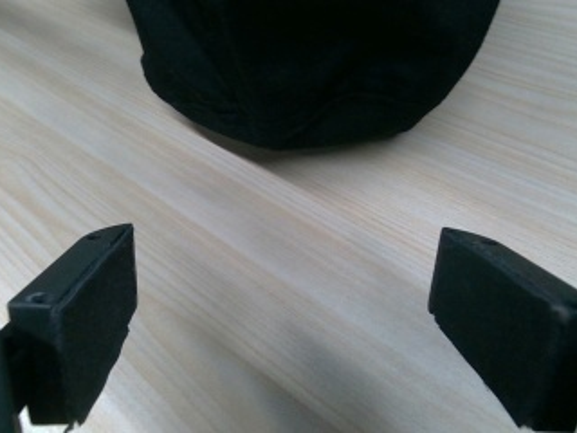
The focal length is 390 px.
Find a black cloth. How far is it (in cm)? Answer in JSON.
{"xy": [294, 74], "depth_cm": 14.1}
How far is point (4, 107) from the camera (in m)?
0.223
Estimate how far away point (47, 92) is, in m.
0.226
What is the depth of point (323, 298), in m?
0.146
